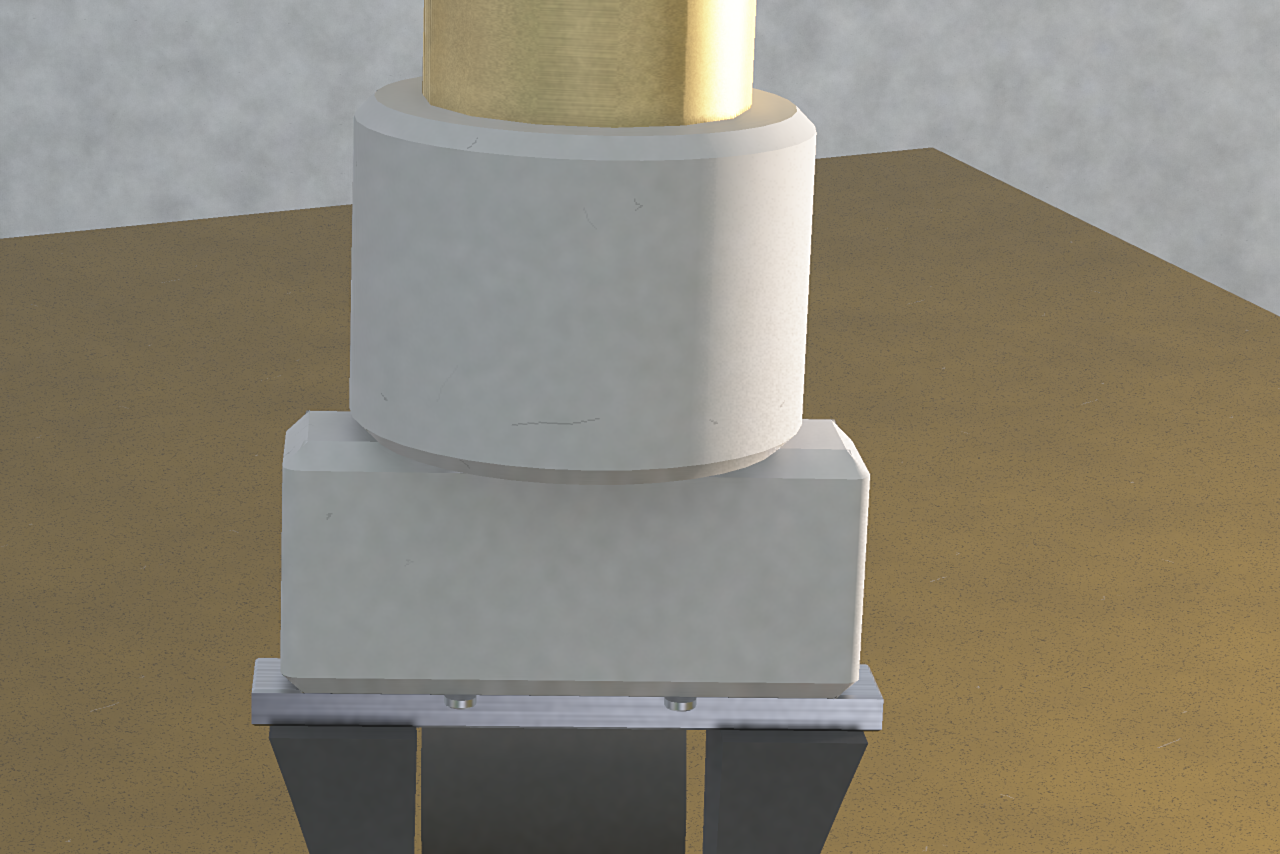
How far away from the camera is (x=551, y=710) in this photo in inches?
20.31

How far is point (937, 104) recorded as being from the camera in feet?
12.936

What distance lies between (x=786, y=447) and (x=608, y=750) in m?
0.374

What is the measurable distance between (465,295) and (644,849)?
16.60 inches

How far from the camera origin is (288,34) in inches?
155.06

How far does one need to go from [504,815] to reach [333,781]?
362mm

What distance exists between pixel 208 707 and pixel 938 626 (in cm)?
29.6

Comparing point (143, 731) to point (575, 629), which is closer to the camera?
point (575, 629)

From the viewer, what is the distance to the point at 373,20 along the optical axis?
12.893 ft

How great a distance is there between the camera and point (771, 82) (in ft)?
12.927

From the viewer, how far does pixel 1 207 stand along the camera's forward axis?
401.8 cm

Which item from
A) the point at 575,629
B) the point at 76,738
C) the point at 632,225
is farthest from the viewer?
the point at 76,738

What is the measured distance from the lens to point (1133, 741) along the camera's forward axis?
1.235 meters

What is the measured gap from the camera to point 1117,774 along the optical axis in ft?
3.963

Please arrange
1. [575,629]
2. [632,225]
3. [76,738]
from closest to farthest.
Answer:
[632,225]
[575,629]
[76,738]

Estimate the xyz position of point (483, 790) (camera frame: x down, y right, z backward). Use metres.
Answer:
(0.095, -0.041, -0.870)

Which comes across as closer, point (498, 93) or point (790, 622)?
point (498, 93)

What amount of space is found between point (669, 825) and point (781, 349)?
0.397 m

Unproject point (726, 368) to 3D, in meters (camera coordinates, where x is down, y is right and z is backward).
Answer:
(-0.008, 0.013, -0.483)

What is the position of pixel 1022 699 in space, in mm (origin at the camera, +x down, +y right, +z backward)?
(104, 146, -1271)

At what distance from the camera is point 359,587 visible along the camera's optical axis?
50.4 centimetres

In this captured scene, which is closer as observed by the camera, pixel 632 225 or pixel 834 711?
pixel 632 225

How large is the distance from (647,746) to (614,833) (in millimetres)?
25
